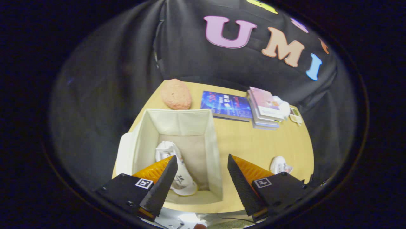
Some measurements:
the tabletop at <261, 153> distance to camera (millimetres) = 395
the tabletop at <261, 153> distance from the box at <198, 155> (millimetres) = 282
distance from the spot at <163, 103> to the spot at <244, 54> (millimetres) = 638
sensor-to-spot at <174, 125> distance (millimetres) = 341
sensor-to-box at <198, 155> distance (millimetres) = 359
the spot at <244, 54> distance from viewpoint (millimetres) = 539
